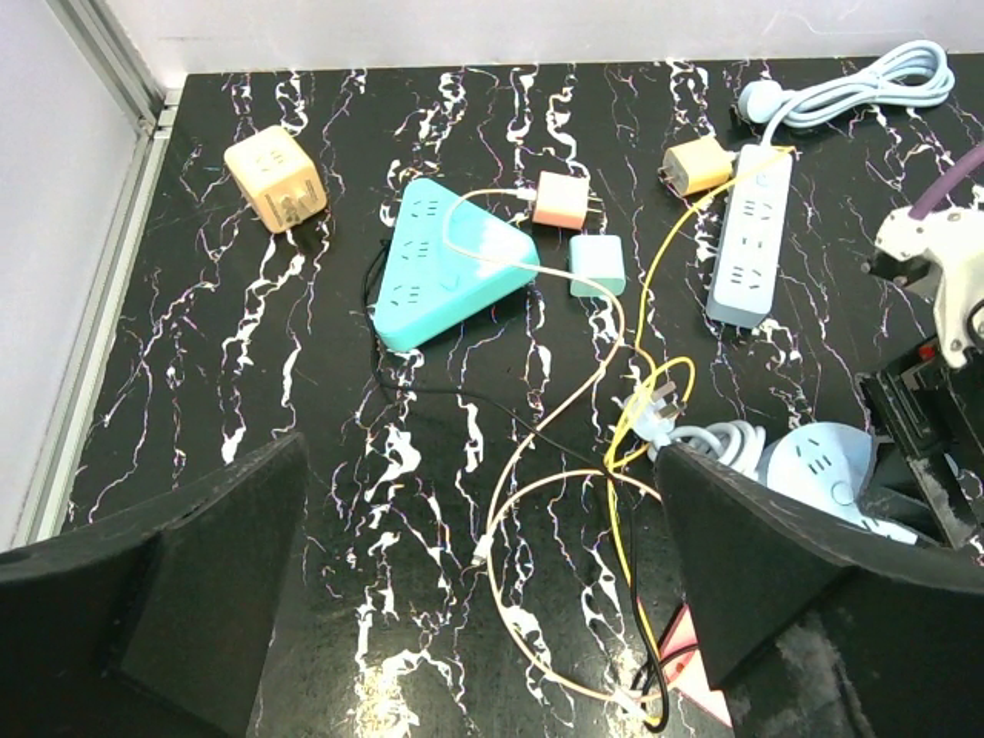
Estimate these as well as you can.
Counting pixel columns from the left edge, does the orange cube adapter sit in a higher-numbered column than the white power strip at column 751, row 239? no
If the orange cube adapter is handed over to where the teal triangular power strip at column 446, row 262 sits, which way does it travel in the image, right or left? right
If the white power strip at column 751, row 239 were knocked directly away from the teal triangular power strip at column 446, row 262, would it slide toward the right or left edge of the picture? right
